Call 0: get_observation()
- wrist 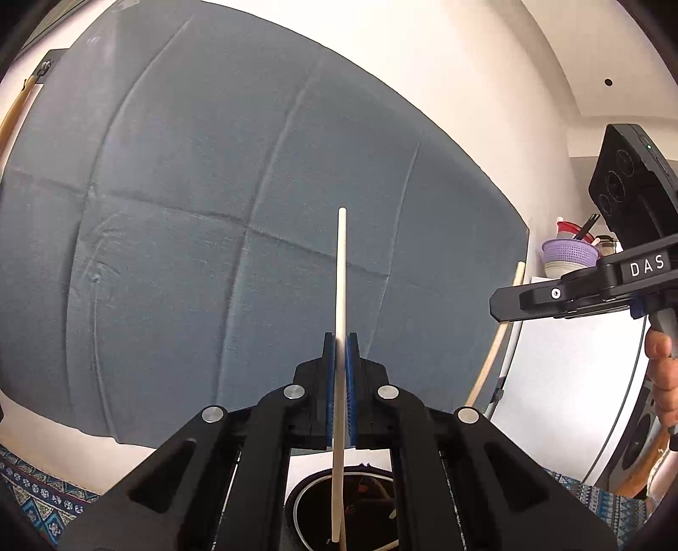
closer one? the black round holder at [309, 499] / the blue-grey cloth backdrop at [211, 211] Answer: The black round holder.
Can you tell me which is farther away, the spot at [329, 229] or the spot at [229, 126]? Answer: The spot at [329, 229].
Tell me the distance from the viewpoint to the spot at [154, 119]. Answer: 0.192 metres.
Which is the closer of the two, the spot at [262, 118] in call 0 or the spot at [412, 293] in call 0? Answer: The spot at [262, 118] in call 0.
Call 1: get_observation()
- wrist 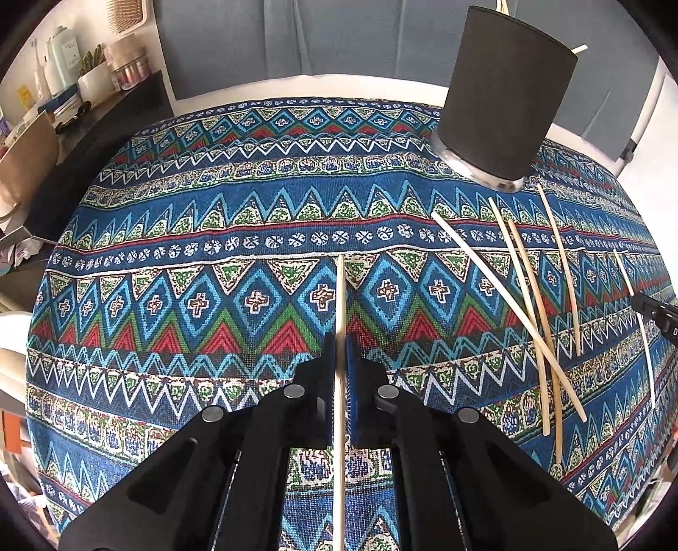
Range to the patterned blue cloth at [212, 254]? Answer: 0.157 metres.
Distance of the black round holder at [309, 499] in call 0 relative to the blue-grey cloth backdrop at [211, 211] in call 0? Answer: 0.269 metres.
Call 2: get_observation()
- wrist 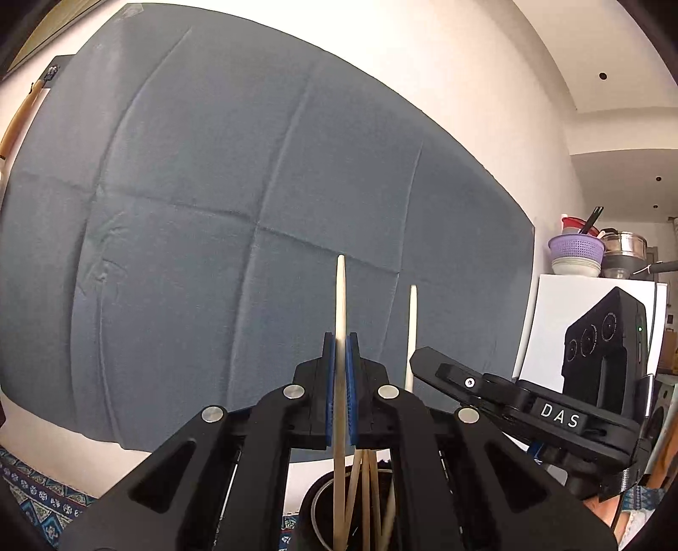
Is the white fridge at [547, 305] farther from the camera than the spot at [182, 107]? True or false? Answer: True.
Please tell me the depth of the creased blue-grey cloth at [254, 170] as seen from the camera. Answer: 0.262 metres.
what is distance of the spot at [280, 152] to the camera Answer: 0.275 metres.
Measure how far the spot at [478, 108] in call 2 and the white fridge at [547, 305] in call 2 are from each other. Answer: 0.641 metres.
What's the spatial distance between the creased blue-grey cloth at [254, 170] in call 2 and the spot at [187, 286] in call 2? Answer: 0.145 metres.
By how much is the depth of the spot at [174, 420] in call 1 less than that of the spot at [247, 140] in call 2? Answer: 0.150 metres.
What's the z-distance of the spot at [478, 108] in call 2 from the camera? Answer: 0.492 metres.
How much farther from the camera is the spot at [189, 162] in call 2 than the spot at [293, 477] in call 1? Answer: 0.129 metres.
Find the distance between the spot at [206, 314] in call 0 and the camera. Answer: 0.251 metres.
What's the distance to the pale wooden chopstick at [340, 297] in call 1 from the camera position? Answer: 0.134 metres.
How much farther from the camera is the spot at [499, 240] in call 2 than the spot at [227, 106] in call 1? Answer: 0.277 metres.
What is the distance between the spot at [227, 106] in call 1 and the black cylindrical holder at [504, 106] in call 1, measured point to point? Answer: 0.305 metres.
